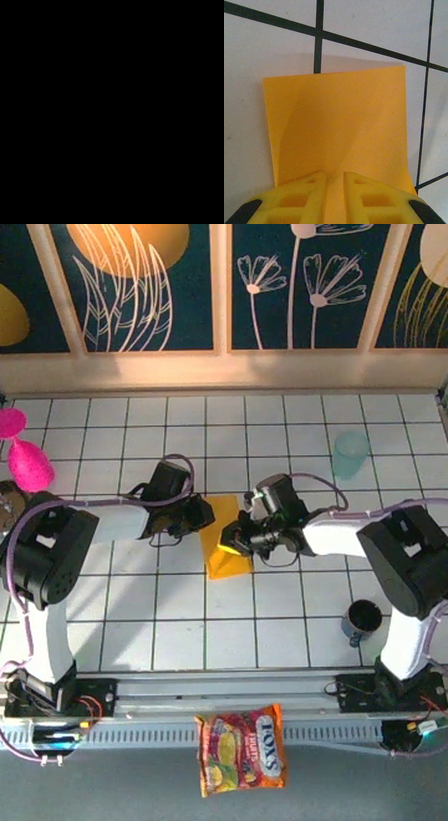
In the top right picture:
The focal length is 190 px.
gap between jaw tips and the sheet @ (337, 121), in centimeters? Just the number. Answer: 3.0
